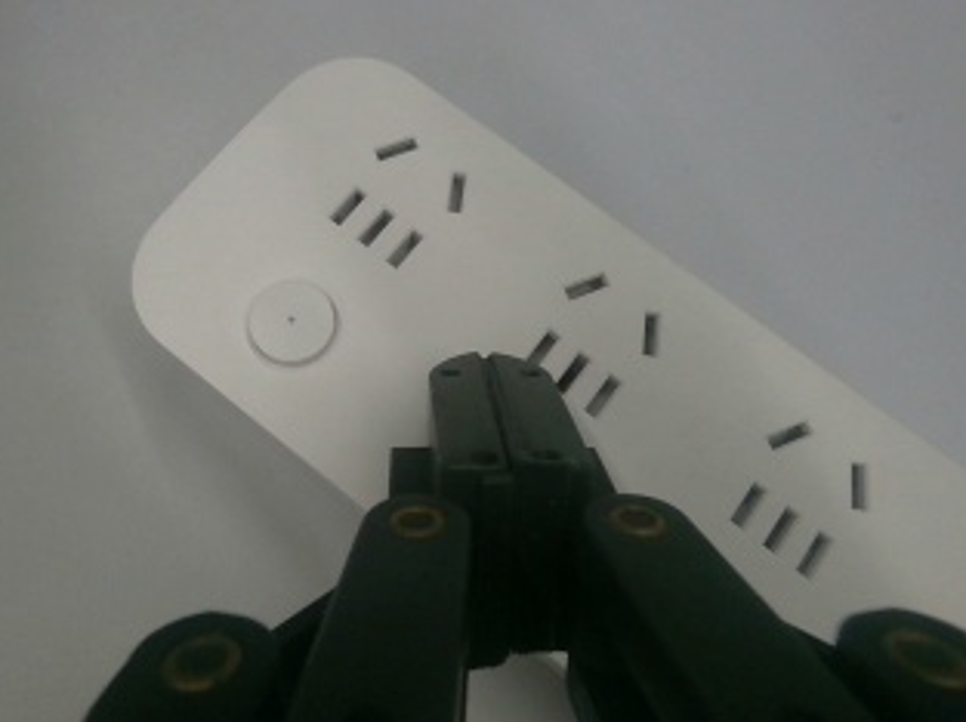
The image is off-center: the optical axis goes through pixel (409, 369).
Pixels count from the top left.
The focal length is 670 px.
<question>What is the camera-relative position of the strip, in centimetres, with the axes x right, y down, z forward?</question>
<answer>[5.2, 0.0, 11.5]</answer>
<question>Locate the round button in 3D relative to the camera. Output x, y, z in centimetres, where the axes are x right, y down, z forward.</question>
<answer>[-2.0, -0.8, 11.2]</answer>
